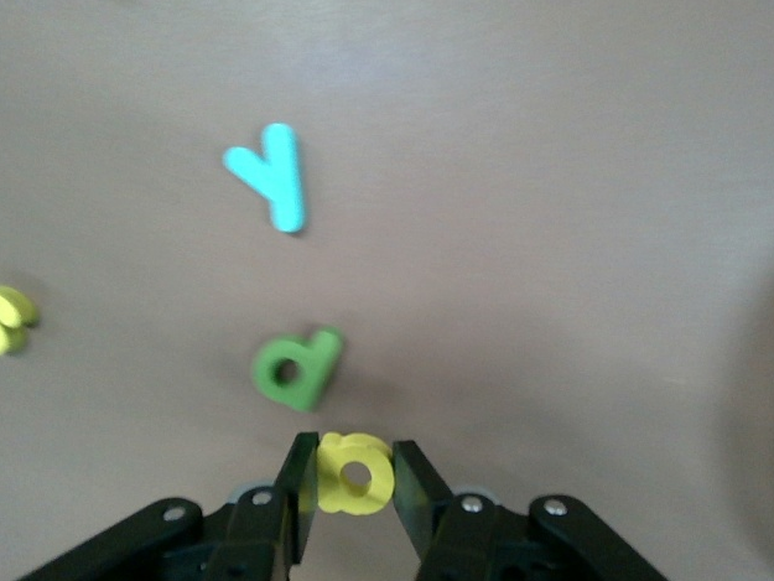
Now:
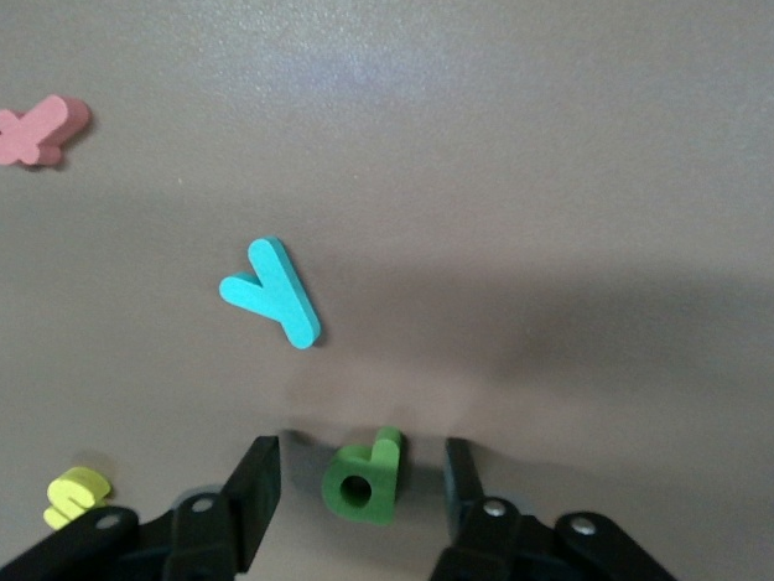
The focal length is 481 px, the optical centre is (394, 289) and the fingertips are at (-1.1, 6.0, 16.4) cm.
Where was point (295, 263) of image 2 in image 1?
[299, 157]
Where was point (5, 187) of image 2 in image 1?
out of view
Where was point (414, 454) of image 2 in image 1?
[349, 355]
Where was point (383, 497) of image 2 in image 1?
[311, 386]
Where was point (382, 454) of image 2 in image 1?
[321, 349]
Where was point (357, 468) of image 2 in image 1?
[295, 354]
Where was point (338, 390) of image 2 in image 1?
[299, 280]
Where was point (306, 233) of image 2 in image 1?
[318, 135]
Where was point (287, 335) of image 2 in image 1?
[273, 215]
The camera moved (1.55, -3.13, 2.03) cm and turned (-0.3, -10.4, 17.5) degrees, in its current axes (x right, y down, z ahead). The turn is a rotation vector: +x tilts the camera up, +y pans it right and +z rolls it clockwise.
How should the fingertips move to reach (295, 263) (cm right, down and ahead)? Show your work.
In image 1: (299, 157)
Lens distortion: small
Corrected for the turn = (299, 157) rotated by (0.3, 10.4, -17.5) degrees = (352, 179)
Parallax in y = 179 - 263 = -84 px
Pixels from centre = 179 - 289 = -110 px
Depth = (focal length * move down - pixels from centre * move ahead) / parallax = (481 * (-3.13) - (-110) * 2.03) / (-84) = (-1505.53 - (-223.3)) / (-84) = -1282.23 / (-84) = 15.3 cm
Right of the camera = (x - centre x) * depth / focal length = (295 - 394) * 15.3 / 481 = -3.1 cm
Down from the camera = (y - centre y) * depth / focal length = (263 - 289) * 15.3 / 481 = -0.8 cm
Offset = (right, down, depth) - fingertips = (-3.1, -0.8, 15.3) - (-1.1, 6.0, 16.4) = (-2.0, -6.8, -1.1) cm
Between the fingers? no
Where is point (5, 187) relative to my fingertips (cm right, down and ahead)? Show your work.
In image 1: out of view, so can't triangulate
Estimated depth ~ 15.8 cm
Right of the camera = (x - centre x) * depth / focal length = (5 - 394) * 15.8 / 481 = -12.8 cm
Down from the camera = (y - centre y) * depth / focal length = (187 - 289) * 15.8 / 481 = -3.4 cm
Offset = (right, down, depth) - fingertips = (-12.8, -3.4, 15.8) - (-1.1, 6.0, 16.4) = (-11.7, -9.4, -0.6) cm
Between the fingers? no
